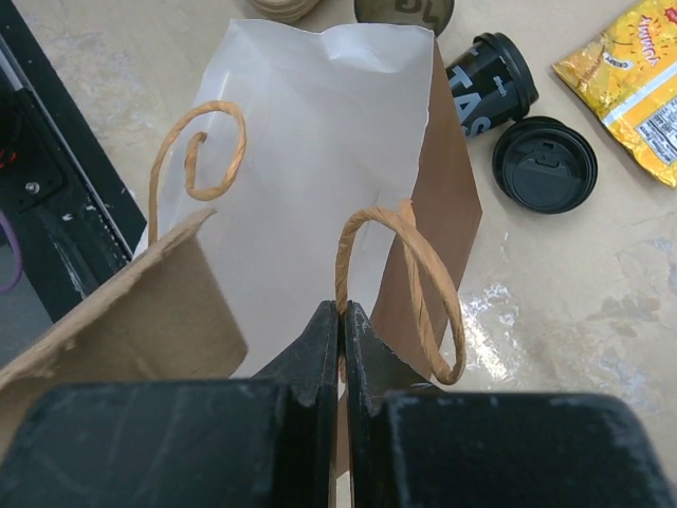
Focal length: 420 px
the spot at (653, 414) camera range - 42.4 centimeters.
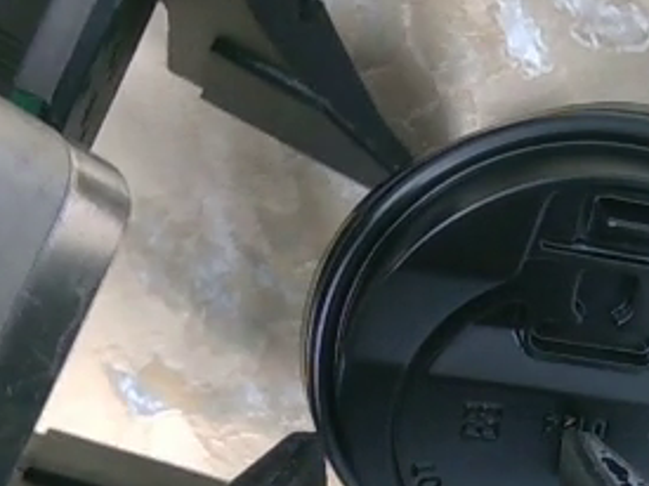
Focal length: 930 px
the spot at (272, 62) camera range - 19.6 centimeters.
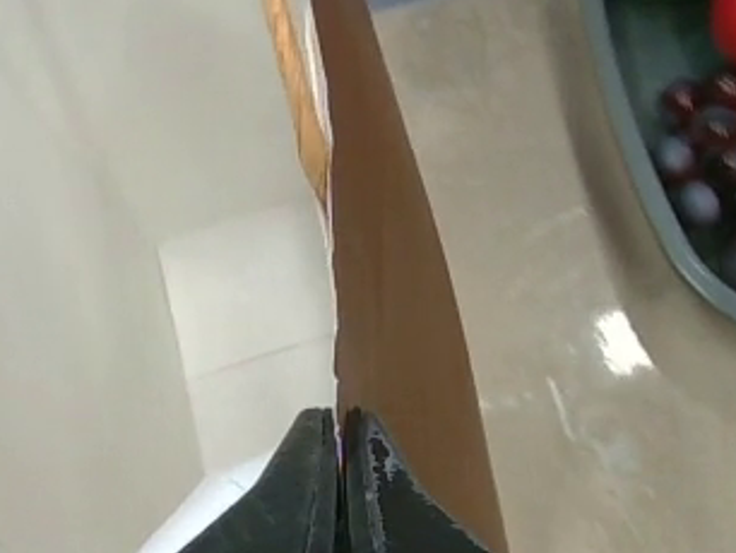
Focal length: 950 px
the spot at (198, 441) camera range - 38.8 centimeters.
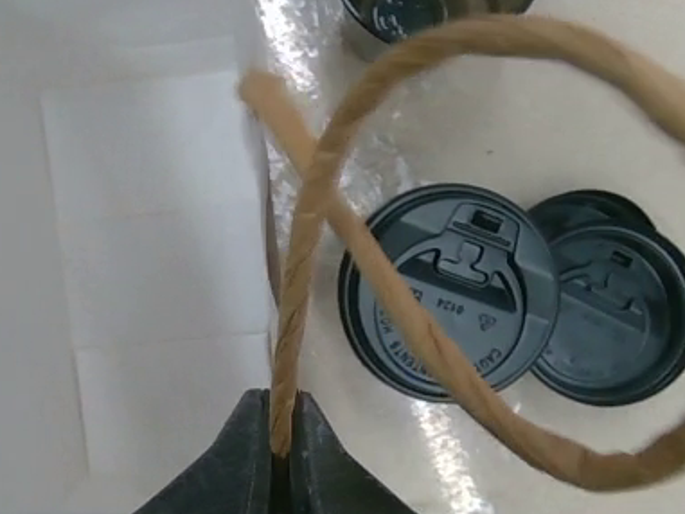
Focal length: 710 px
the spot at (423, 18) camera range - 38.3 centimeters.
